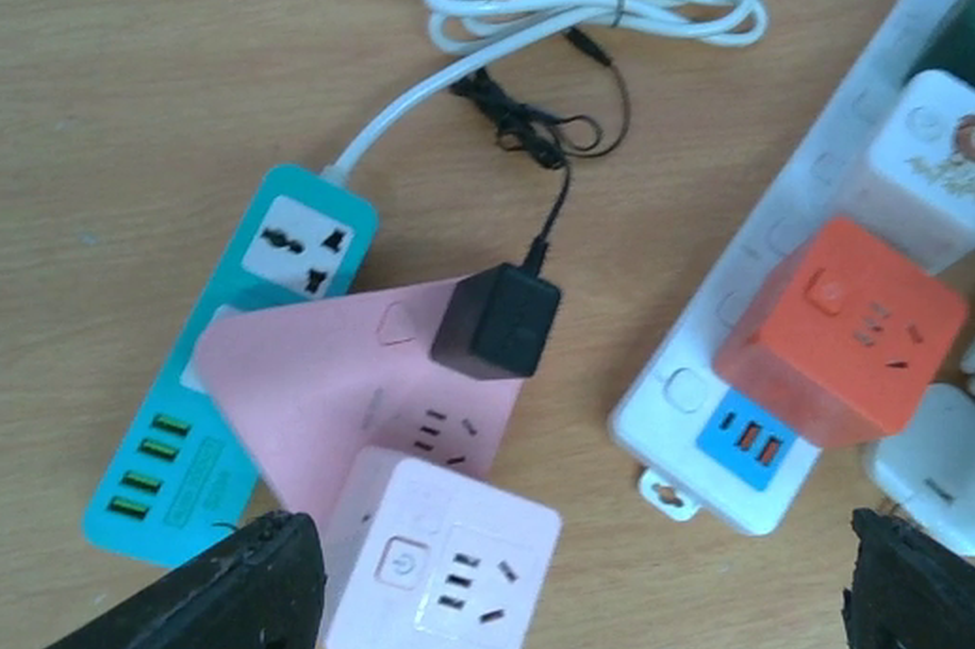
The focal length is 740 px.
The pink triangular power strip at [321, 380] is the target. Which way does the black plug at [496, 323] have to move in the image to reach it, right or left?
Left
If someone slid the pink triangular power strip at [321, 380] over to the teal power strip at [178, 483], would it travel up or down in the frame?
Down
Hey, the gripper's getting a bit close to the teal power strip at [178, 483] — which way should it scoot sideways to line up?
Left
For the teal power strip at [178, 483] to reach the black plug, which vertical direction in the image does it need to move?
Up
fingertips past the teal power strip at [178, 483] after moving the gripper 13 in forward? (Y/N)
Y
